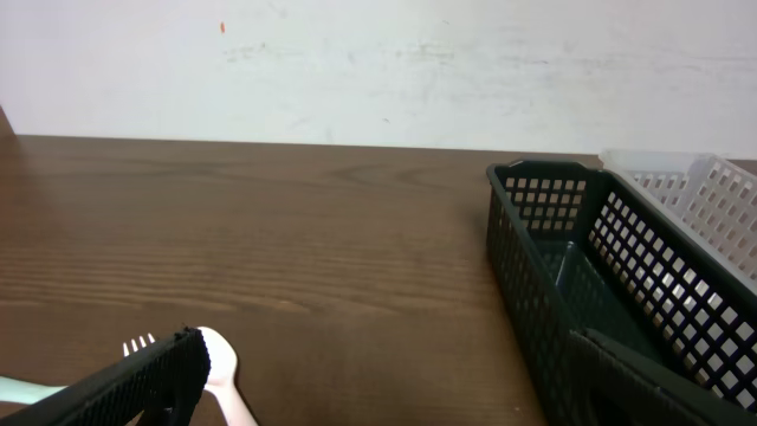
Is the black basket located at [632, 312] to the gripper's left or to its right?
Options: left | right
right

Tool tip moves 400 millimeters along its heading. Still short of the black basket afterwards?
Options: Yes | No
No

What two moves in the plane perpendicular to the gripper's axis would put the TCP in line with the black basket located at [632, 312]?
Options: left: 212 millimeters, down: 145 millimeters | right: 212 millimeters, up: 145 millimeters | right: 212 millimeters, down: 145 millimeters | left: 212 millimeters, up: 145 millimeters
right: 212 millimeters, down: 145 millimeters

